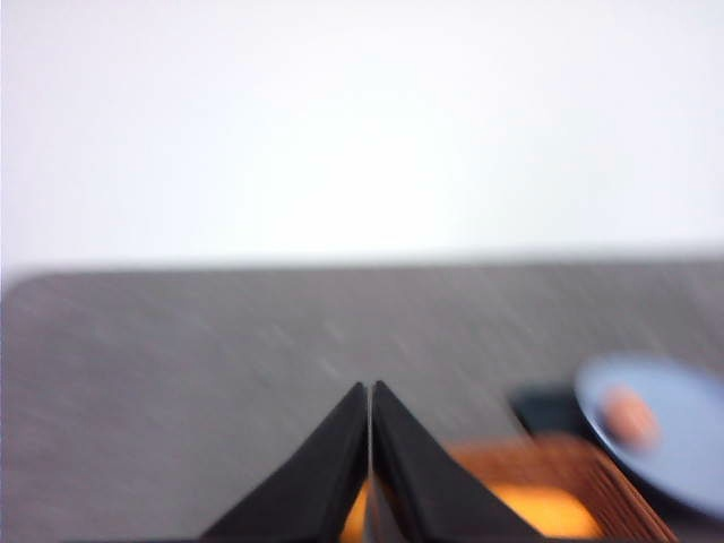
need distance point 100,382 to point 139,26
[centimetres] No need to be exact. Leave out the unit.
44
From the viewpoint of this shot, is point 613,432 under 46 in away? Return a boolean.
True
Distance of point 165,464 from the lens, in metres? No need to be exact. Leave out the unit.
0.45
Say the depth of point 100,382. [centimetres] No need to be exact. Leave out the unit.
53
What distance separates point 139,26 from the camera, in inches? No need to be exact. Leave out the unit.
26
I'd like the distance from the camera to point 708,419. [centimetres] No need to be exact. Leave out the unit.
54
